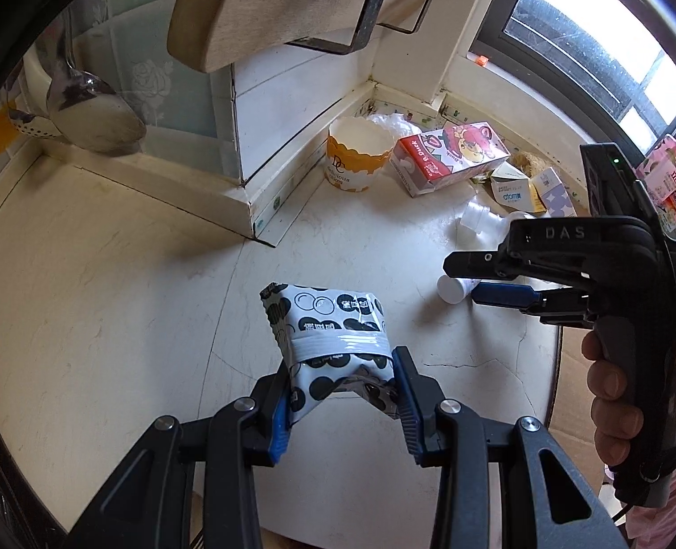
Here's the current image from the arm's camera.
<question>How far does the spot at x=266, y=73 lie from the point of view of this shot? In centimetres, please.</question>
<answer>Seen from the camera, the spot at x=266, y=73 lies at a depth of 12.6 centimetres.</answer>
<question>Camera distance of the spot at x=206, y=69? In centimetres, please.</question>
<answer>The spot at x=206, y=69 is at a depth of 6.7 centimetres.</answer>
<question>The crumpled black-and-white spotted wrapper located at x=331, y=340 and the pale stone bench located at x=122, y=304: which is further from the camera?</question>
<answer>Seen from the camera, of the crumpled black-and-white spotted wrapper located at x=331, y=340 and the pale stone bench located at x=122, y=304 the further one is the pale stone bench.</answer>
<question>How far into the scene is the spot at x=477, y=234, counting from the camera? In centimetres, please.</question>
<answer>The distance from the camera to the spot at x=477, y=234 comes out to 24.8 centimetres.</answer>
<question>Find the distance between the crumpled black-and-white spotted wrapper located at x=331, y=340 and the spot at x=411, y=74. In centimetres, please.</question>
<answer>The actual distance between the crumpled black-and-white spotted wrapper located at x=331, y=340 and the spot at x=411, y=74 is close to 34.4 centimetres.</answer>
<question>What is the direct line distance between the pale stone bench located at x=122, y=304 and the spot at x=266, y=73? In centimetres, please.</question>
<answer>The distance from the pale stone bench located at x=122, y=304 to the spot at x=266, y=73 is 18.7 centimetres.</answer>
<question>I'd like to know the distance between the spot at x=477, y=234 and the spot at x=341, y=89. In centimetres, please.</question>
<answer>The real-world distance between the spot at x=477, y=234 and the spot at x=341, y=89 is approximately 20.6 centimetres.</answer>
